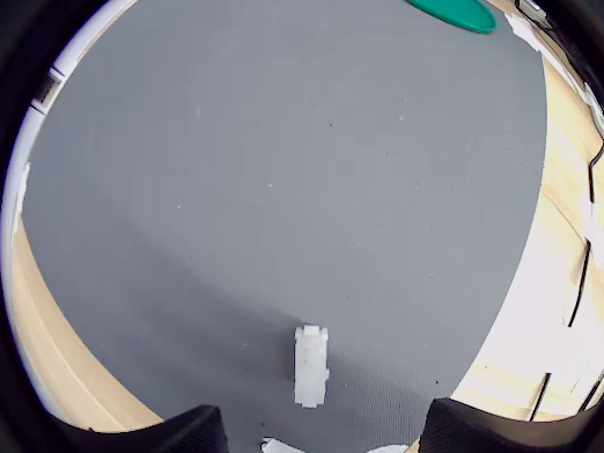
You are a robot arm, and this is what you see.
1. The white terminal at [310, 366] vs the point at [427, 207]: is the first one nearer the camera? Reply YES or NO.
YES.
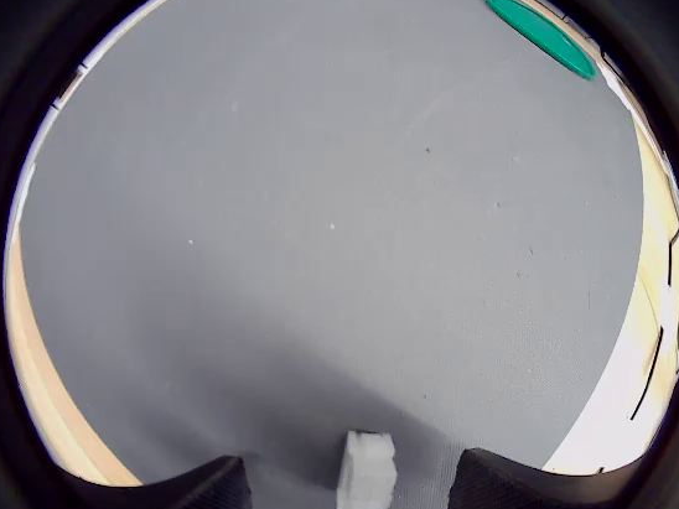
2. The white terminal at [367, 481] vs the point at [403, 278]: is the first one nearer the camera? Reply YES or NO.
YES.
